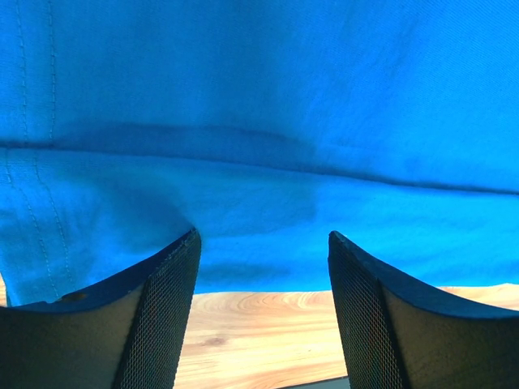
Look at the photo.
Is the blue t-shirt near (x=259, y=121) within a radius of 9.9 cm around the gripper fingertips? Answer yes or no. Answer: Yes
